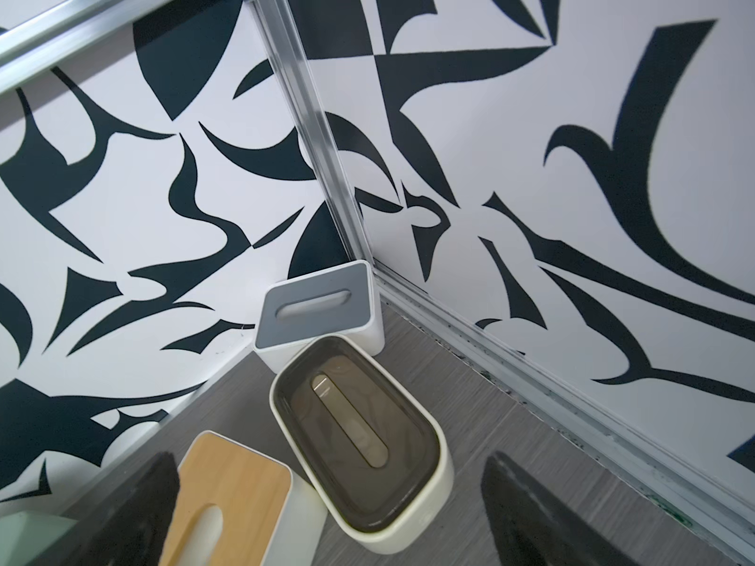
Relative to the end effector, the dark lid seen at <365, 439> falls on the right.
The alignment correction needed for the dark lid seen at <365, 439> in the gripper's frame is 0.03 meters right and 0.16 meters down.
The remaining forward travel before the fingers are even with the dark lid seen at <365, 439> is 0.14 meters.
